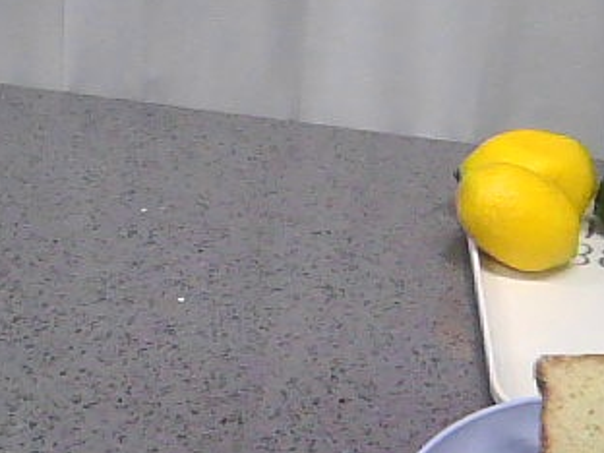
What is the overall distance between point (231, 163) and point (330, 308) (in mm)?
190

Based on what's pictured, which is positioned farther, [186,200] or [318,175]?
[318,175]

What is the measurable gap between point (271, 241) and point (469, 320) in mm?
132

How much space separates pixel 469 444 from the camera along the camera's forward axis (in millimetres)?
385

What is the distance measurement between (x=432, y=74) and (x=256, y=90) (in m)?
0.14

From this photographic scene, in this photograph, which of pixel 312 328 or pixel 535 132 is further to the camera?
pixel 535 132

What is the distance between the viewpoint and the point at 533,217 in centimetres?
53.3

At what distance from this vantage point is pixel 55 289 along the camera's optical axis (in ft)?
1.66

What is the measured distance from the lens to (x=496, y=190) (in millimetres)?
539

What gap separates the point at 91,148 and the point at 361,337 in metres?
0.27

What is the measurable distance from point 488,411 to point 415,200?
26.7 centimetres

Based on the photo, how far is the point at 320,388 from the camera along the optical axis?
0.45 meters

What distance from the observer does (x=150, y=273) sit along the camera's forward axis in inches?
20.77

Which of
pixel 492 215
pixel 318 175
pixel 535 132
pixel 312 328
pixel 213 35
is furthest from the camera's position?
pixel 213 35

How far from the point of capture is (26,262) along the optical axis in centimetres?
52.5

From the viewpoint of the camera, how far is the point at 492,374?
0.45m

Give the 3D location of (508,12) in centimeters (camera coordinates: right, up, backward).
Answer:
(15.4, 16.0, -70.1)

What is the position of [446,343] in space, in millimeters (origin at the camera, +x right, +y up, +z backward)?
(75, -61, -493)

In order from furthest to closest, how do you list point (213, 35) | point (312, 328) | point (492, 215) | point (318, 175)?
point (213, 35) → point (318, 175) → point (492, 215) → point (312, 328)

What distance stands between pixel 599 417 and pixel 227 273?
261 mm

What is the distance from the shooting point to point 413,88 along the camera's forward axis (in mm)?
735

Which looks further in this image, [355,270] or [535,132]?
[535,132]

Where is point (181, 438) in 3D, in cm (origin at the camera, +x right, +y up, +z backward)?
(-5.1, -9.0, -41.1)
